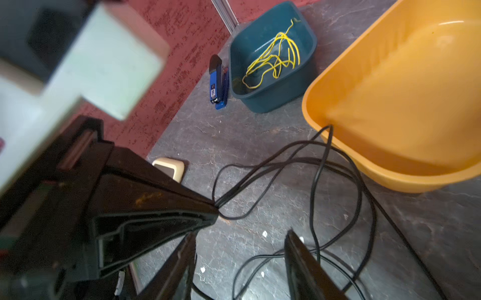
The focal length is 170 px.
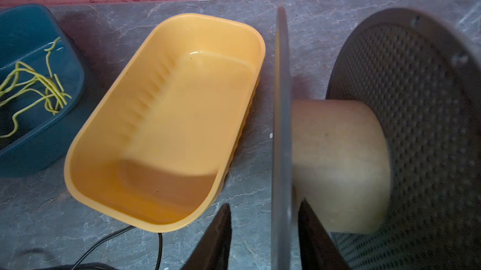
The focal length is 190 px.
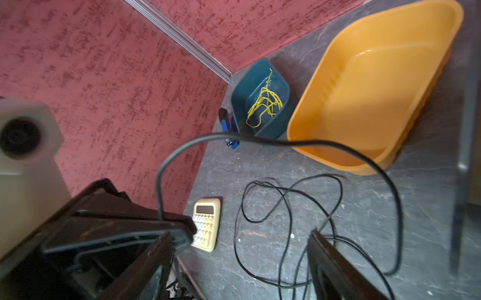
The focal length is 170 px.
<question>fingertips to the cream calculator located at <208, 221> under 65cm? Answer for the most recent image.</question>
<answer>Yes.</answer>
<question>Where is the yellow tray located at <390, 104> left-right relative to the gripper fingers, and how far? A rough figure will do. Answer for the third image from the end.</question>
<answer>Right 20cm.</answer>
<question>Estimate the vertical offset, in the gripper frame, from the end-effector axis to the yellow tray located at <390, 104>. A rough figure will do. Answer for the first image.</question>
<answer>Up 3cm.</answer>
